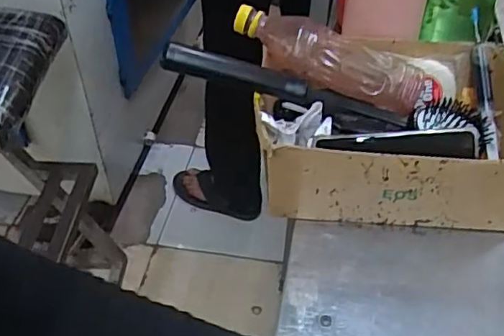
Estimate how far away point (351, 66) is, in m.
0.620
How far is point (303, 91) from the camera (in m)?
0.597
